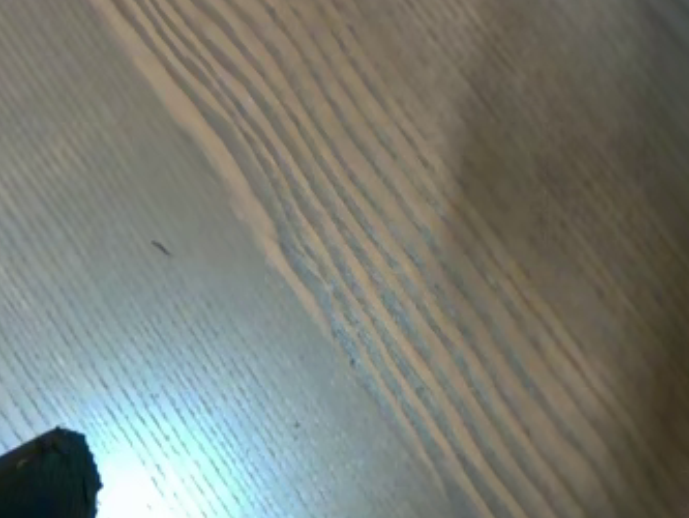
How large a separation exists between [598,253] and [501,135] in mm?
65

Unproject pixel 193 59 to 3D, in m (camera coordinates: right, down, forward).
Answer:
(-0.063, -0.084, 0.286)

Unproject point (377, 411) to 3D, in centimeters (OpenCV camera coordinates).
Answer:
(1.4, 6.1, 27.5)

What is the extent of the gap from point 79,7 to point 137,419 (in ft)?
0.568

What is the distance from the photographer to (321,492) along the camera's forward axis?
27.4 centimetres

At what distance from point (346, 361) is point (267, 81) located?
0.397 ft

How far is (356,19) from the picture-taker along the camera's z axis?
285 millimetres

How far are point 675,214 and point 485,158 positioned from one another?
85mm

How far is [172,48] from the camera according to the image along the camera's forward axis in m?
0.287

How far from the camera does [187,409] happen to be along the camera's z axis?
10.92 inches

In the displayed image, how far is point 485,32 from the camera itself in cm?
28.3

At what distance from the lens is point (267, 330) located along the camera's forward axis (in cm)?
27.8

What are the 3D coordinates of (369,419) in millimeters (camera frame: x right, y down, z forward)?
(11, 65, 275)

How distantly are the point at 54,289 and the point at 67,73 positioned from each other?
0.090 meters

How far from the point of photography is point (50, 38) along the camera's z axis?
11.36 inches

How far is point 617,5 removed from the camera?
0.281m

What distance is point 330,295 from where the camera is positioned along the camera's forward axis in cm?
27.8

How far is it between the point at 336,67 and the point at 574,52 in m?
0.103
